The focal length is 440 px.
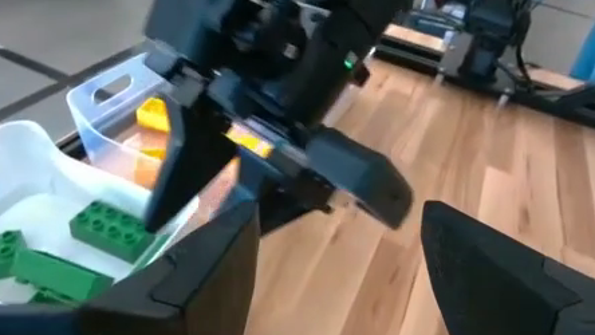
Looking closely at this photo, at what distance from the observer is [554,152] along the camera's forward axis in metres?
0.601

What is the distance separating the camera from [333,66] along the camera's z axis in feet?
0.660

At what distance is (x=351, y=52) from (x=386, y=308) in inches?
10.09

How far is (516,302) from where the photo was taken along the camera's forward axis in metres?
0.068

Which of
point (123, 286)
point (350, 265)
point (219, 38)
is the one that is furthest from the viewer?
point (350, 265)

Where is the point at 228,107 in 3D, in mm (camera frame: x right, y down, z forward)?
(-33, -29, 209)

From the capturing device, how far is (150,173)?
0.420 metres

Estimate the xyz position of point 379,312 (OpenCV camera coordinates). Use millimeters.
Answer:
(71, 125, 377)

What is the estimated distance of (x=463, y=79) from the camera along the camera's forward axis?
27.64 inches

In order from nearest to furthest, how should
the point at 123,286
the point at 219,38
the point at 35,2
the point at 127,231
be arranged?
the point at 123,286
the point at 219,38
the point at 127,231
the point at 35,2

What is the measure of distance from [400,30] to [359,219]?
1.838ft

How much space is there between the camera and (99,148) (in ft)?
1.417

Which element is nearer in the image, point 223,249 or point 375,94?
point 223,249

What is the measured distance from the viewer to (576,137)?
64.0cm

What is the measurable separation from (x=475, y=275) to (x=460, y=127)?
583 mm

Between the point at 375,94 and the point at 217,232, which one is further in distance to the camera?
the point at 375,94

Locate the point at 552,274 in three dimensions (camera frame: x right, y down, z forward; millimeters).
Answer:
(41, 17, 69)

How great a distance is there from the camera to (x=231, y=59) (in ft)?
0.655

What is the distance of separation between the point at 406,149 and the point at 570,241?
0.211 meters

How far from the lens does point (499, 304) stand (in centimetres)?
7.3

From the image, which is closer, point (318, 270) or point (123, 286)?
point (123, 286)

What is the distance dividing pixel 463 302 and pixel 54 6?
3328 millimetres

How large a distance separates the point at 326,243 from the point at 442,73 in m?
0.423
